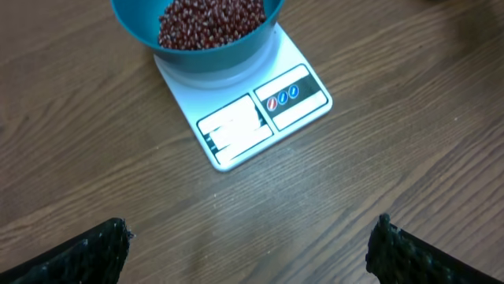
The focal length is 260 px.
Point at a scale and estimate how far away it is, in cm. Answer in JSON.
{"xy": [247, 103], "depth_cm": 28.5}
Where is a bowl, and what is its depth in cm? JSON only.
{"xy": [138, 13], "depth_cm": 26.3}
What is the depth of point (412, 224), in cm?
26.1
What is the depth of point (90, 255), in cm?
7.4
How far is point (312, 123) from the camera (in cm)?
29.7
